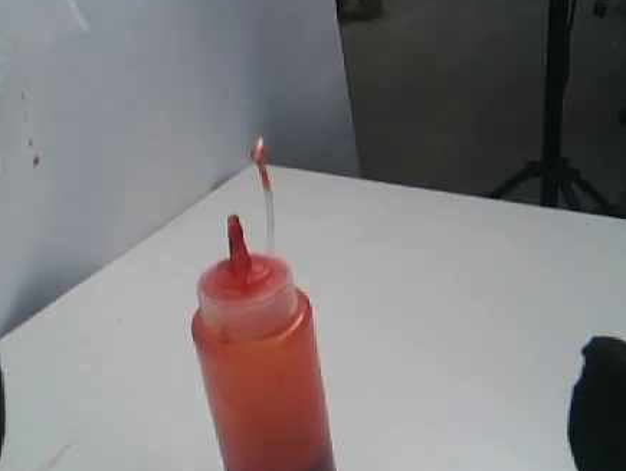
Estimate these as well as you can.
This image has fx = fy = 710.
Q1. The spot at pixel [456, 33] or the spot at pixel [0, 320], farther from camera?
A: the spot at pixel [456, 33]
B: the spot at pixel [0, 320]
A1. A

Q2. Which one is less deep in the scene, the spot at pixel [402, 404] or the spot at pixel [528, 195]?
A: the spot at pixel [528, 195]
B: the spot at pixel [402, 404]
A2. B

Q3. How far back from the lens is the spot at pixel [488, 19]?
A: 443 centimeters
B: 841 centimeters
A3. A

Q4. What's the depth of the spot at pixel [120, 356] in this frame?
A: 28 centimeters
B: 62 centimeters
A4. B

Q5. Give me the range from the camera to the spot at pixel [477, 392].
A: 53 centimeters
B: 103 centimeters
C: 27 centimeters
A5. A

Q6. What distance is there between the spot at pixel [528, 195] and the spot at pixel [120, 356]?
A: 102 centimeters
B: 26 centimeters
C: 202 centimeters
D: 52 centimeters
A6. C

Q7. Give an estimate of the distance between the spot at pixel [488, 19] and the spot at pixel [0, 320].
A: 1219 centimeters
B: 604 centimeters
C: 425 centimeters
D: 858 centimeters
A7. C

